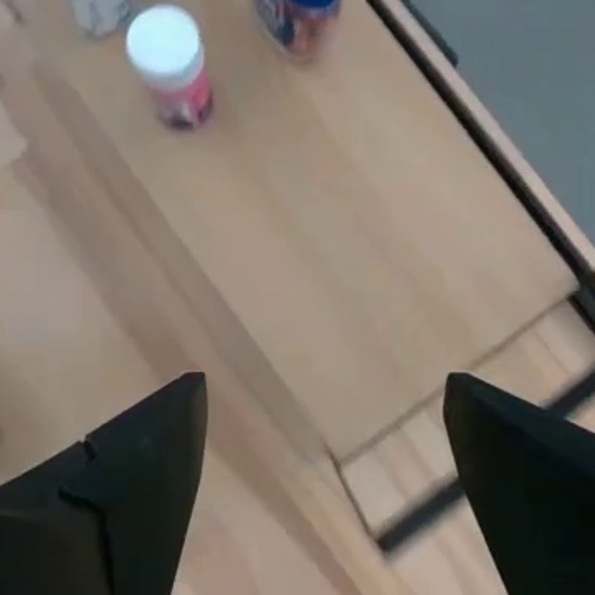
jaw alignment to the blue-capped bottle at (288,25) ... 8 mm to the left and 97 mm up.
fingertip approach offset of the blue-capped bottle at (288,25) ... 263 mm.
